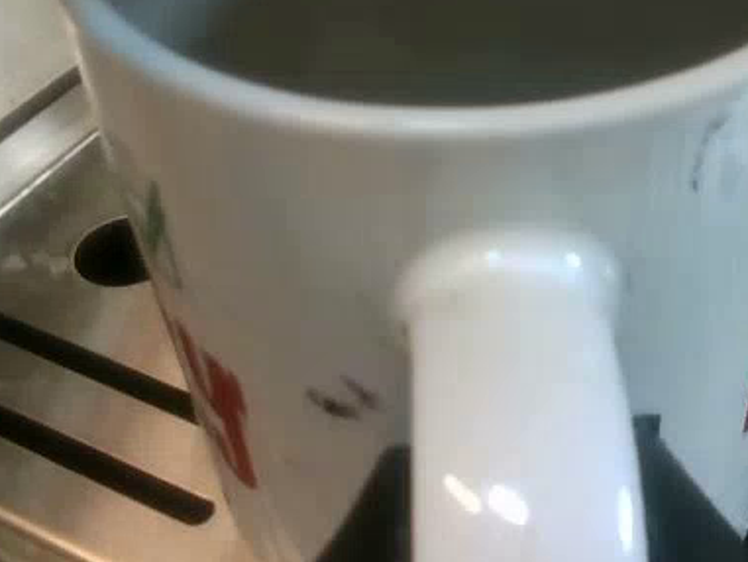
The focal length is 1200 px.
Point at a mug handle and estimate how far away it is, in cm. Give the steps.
Pixel: (519, 435)
Opposite edges: (410, 486), (639, 477)
Apparent size = sqrt((639 - 410)^2 + (486 - 477)^2) = 229 px
Actual size ≈ 1.7 cm
Depth = focal length * actual size / apparent size = 1200 * 1.7 / 229 = 8.9 cm
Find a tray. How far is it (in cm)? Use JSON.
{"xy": [18, 395], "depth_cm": 20.3}
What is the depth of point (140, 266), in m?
0.231
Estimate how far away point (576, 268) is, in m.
0.105
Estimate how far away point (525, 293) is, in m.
0.102
